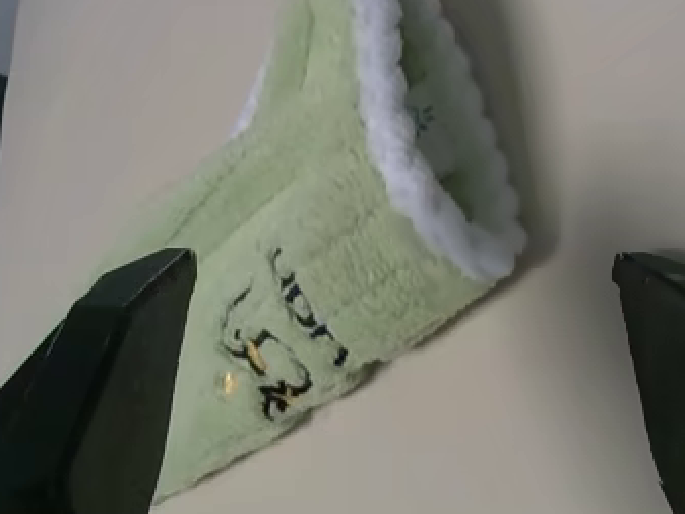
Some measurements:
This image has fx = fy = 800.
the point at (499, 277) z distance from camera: 151 mm
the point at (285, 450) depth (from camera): 233 mm
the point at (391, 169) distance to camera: 148 mm
